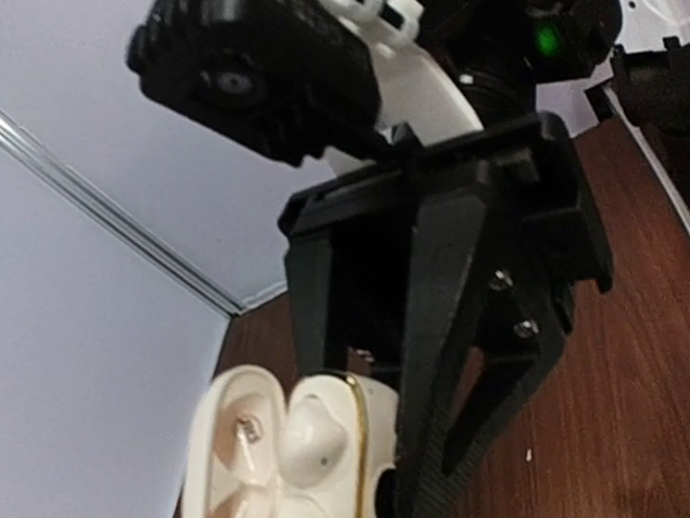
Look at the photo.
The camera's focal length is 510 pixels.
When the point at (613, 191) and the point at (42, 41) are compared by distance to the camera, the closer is the point at (613, 191).
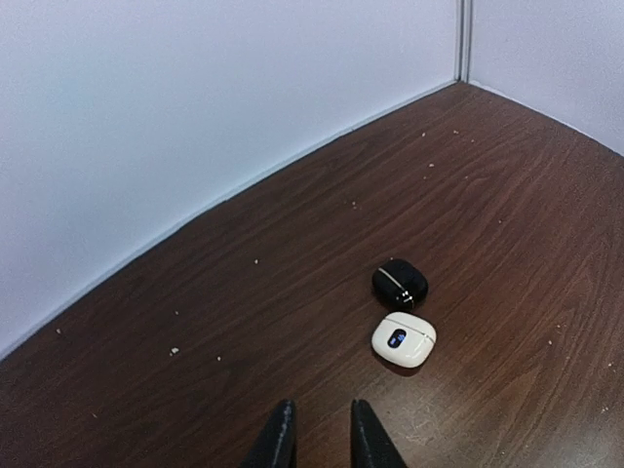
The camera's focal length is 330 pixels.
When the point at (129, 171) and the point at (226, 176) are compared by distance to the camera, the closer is the point at (129, 171).
